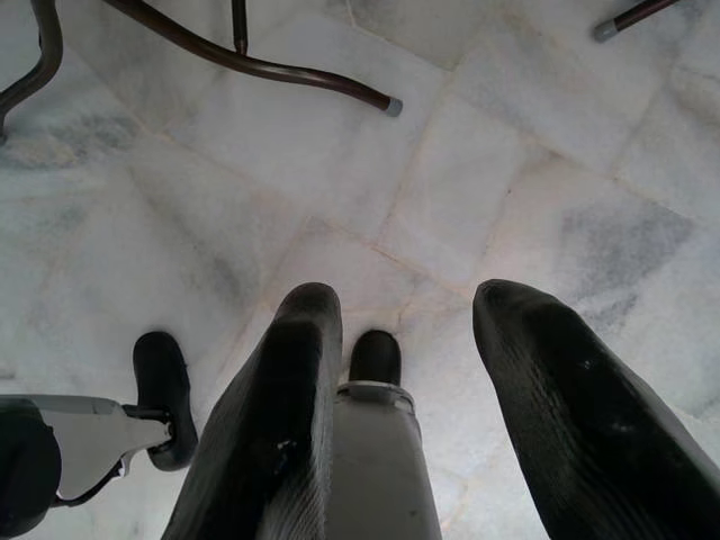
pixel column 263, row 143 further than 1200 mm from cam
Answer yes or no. no
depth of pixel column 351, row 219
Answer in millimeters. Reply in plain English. 666 mm.
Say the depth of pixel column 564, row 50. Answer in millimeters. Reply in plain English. About 682 mm from the camera.
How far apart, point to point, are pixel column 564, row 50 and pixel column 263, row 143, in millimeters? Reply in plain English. approx 473 mm
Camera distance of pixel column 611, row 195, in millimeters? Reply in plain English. Approximately 655 mm.
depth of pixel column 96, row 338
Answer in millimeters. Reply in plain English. About 672 mm from the camera.
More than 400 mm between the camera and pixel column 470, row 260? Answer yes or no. yes
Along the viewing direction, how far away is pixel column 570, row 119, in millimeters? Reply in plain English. Roughly 669 mm.
